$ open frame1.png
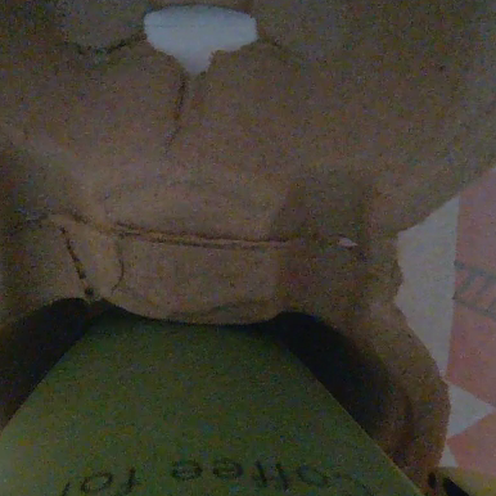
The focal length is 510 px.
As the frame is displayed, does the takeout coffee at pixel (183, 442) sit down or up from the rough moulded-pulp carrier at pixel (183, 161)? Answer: down
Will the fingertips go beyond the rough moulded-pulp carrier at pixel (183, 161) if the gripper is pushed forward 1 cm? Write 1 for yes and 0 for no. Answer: 0
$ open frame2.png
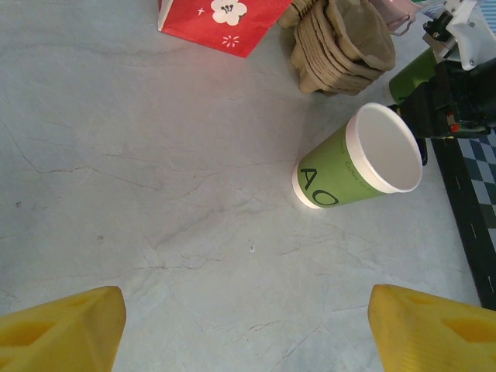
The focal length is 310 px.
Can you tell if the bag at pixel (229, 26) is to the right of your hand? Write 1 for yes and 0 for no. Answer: 0
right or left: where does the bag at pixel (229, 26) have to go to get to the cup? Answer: right
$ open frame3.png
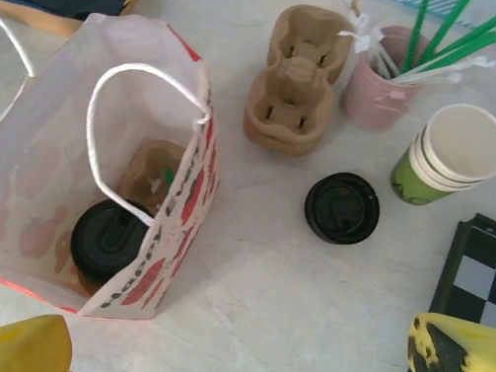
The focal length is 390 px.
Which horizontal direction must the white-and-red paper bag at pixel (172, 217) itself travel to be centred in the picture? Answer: right
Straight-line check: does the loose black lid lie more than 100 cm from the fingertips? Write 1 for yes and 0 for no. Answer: 0
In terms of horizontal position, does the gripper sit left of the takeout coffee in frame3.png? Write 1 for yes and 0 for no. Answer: 0
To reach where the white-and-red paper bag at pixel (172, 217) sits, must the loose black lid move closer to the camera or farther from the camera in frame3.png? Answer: closer
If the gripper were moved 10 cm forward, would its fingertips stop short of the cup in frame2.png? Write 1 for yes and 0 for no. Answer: 1
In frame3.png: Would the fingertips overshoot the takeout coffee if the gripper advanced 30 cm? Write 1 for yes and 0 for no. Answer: 1
